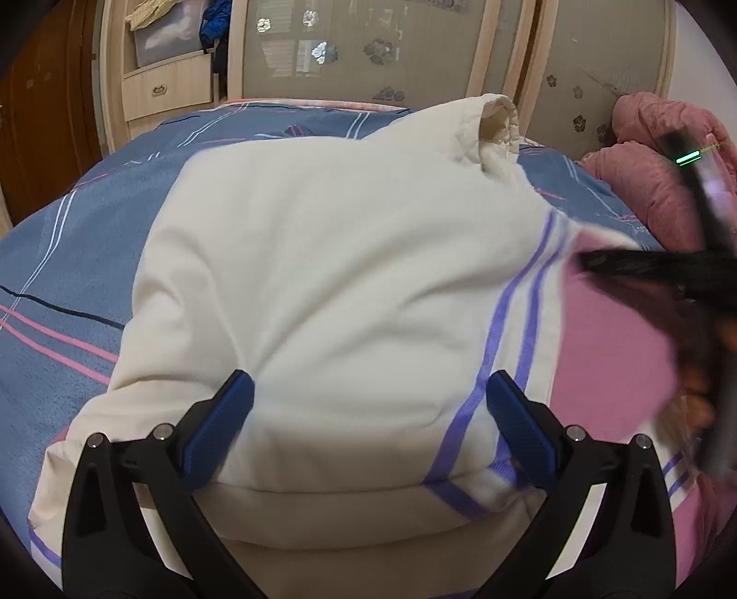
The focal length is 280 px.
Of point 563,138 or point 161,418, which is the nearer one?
point 161,418

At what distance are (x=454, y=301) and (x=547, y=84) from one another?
1.154 metres

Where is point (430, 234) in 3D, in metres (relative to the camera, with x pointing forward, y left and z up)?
(0.129, -0.029, 0.029)

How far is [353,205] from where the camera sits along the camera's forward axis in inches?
5.12

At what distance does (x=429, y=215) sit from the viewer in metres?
0.131

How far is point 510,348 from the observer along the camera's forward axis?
119 mm

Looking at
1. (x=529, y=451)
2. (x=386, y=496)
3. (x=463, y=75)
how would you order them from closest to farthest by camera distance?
(x=529, y=451)
(x=386, y=496)
(x=463, y=75)

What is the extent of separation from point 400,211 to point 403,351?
6.4 cm

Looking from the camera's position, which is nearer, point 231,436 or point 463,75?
point 231,436

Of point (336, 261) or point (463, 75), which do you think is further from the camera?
point (463, 75)

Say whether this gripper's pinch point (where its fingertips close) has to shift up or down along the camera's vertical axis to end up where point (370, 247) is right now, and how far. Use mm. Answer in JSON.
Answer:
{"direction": "up", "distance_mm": 56}

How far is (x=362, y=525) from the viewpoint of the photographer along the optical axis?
0.274 feet

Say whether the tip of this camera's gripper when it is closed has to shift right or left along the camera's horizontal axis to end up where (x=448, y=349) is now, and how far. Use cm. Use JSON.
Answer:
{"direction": "right", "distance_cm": 3.4}

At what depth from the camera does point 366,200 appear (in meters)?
0.132

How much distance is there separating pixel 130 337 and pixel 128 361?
1.2 centimetres

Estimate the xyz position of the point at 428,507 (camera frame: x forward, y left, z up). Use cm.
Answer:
(8.8, -2.4, -8.3)

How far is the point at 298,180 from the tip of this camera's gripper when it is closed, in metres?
0.098

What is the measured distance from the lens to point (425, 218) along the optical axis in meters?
0.130

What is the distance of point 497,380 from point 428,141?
219 mm

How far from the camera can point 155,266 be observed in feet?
0.345

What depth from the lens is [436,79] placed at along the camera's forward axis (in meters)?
0.725

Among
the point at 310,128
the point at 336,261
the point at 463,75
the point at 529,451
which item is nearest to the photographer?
the point at 529,451

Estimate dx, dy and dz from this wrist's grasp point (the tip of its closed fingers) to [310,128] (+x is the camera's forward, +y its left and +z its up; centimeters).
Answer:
(28.0, 9.4, 31.4)

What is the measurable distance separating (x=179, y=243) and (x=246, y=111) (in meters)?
0.581

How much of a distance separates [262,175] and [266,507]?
151 mm

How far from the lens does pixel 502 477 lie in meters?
0.090

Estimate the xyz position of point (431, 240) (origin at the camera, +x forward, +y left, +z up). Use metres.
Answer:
(0.128, -0.029, 0.026)
